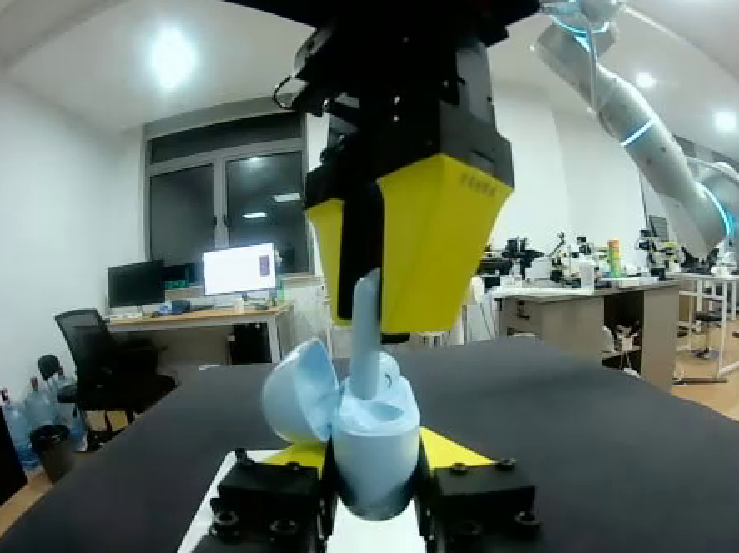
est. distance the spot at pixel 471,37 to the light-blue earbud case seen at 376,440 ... 11cm
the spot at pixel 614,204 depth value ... 269cm
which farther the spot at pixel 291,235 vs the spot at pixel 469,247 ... the spot at pixel 291,235
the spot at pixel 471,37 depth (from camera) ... 8cm
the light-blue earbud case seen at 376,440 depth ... 8cm
